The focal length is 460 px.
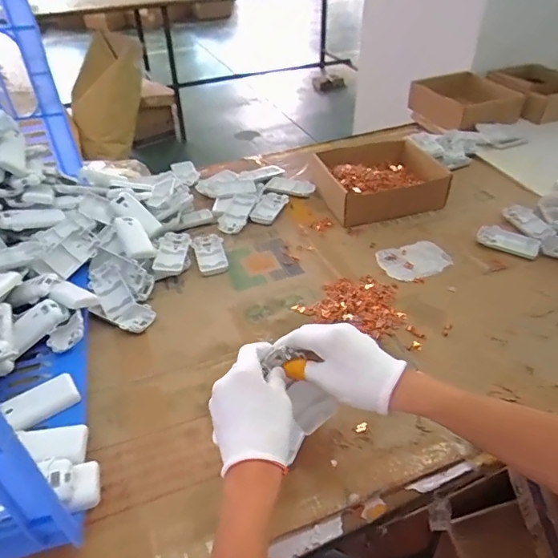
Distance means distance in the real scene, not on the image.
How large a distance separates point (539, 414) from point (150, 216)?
608 millimetres

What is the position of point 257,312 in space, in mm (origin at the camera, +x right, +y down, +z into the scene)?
(-31, 48, 661)

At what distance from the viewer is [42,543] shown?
0.414m

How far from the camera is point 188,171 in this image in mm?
954

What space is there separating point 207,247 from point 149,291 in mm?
134

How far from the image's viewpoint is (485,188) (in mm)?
870

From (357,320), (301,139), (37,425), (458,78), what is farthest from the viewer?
(301,139)

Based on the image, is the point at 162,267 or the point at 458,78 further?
the point at 458,78

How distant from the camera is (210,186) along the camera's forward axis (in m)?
0.874

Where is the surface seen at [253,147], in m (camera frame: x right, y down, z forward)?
(-0.118, -0.613, 2.154)

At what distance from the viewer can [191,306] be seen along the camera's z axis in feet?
2.228

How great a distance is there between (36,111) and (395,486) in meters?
0.758

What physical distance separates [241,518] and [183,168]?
2.417 feet

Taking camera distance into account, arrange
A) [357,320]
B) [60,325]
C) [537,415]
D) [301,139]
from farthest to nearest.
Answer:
[301,139] → [357,320] → [60,325] → [537,415]

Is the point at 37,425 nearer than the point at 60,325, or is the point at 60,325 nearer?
the point at 37,425

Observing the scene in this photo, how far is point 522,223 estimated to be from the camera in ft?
2.564

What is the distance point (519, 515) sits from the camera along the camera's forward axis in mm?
803

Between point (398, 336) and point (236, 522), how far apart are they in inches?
13.56

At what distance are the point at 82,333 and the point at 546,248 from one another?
2.278 ft

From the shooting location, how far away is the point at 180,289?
70.1 cm

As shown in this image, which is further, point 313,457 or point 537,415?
point 313,457

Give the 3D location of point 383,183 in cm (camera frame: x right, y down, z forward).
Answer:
(19.0, -17.2, 83.4)

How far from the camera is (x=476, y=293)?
2.201 ft
